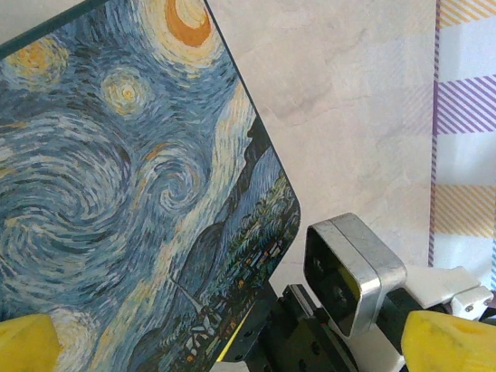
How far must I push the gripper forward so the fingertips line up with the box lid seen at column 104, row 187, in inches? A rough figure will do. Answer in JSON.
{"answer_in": 1}
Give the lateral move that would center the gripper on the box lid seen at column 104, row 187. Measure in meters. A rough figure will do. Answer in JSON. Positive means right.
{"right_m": -0.04}
